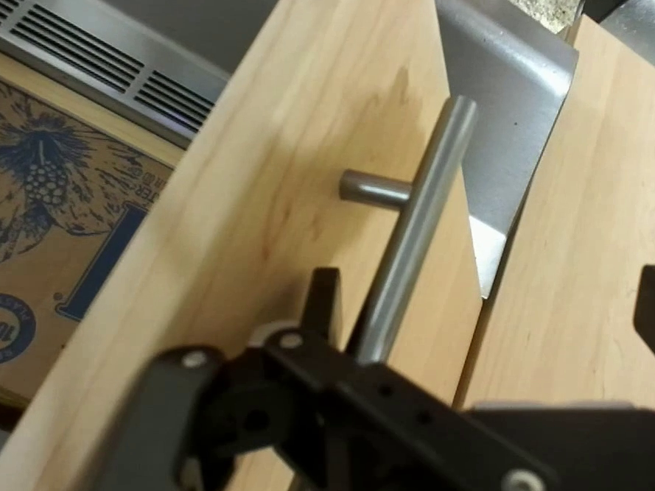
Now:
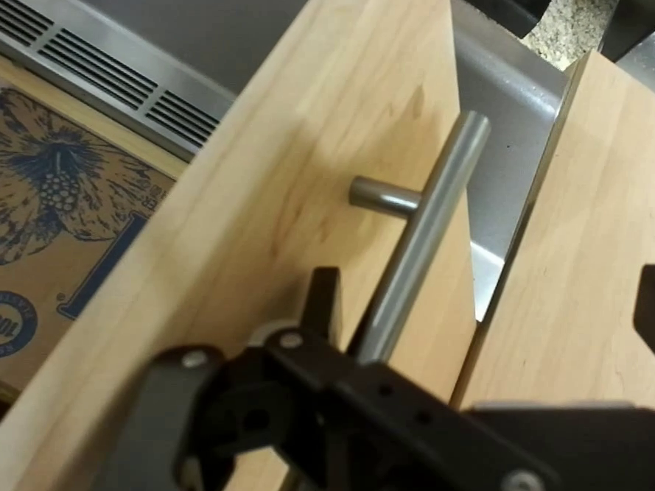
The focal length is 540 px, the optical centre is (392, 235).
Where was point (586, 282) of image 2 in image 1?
[584, 253]
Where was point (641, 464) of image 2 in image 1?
on the gripper
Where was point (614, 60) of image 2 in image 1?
[599, 21]
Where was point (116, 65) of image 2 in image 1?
[98, 44]
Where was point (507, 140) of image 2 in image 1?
[514, 118]
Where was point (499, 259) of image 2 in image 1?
[501, 235]
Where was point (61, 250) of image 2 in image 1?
[54, 247]
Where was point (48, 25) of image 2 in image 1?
[19, 0]
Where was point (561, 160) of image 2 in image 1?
[557, 131]
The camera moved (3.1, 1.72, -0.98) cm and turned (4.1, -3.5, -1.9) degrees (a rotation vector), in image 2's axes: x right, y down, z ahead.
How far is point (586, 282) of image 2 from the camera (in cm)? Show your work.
Match in image 1: (584, 253)
Lens distortion: small
Without the rotation = (584, 253) rotated by (-4.1, 3.5, 1.9) degrees = (622, 300)
Parallax in x = 622 − 586 = 36 px
Pixels from centre = 622 − 392 = 230 px
Depth = (focal length × move right − pixels from centre × move ahead) ÷ parallax = (540 × 3.1 − 230 × (-0.98)) ÷ 36 = (1674 − (-225.4)) ÷ 36 = 1899.4 ÷ 36 = 52.8 cm
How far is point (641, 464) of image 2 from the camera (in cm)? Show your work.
Match in image 1: it moves with the camera, so can't triangulate
Estimated depth ≈ 8.4 cm
